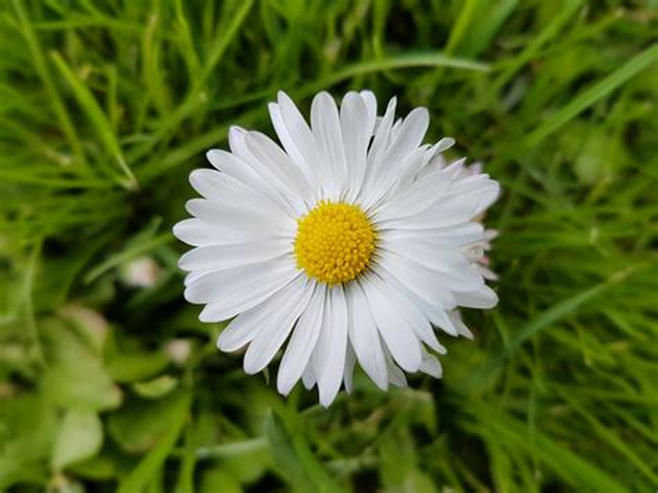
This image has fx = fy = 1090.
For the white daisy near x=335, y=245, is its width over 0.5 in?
Yep

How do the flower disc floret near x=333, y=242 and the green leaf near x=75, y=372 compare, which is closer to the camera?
The flower disc floret, I think.

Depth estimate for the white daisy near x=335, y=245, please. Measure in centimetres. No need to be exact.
It's 9 cm away.

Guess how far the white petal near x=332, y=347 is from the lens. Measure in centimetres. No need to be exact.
9 cm from the camera.

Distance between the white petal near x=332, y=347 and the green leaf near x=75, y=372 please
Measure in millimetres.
It's about 41 mm.

